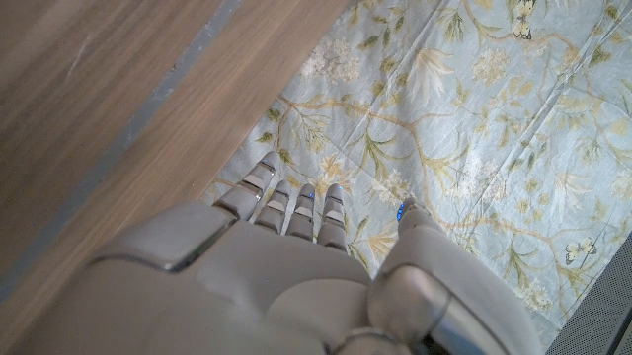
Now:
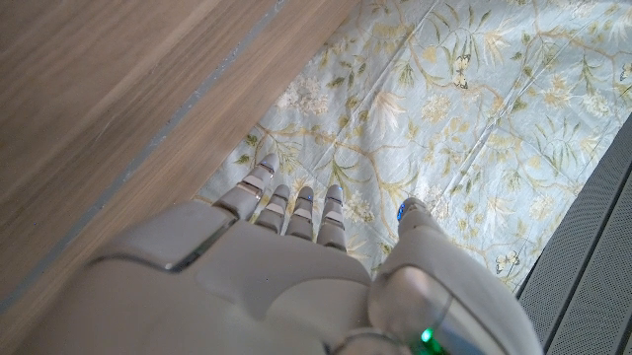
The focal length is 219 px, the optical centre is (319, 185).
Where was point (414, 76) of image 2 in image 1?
[464, 27]
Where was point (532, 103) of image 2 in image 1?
[618, 52]
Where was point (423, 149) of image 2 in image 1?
[474, 117]
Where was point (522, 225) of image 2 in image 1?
[601, 206]
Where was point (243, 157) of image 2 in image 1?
[265, 134]
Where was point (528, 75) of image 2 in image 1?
[613, 17]
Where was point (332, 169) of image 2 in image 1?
[365, 144]
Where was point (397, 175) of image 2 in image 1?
[443, 148]
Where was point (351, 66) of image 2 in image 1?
[386, 21]
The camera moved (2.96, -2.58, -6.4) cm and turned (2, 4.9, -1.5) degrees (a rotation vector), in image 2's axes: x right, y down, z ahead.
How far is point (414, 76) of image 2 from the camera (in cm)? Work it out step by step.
Match in image 1: (464, 27)
Lens distortion: small, but non-square pixels can throw off triangulation
Depth ≈ 56.8 cm
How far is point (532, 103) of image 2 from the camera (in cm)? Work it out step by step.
Match in image 1: (618, 52)
Lens distortion: small, but non-square pixels can throw off triangulation
Depth ≈ 63.0 cm
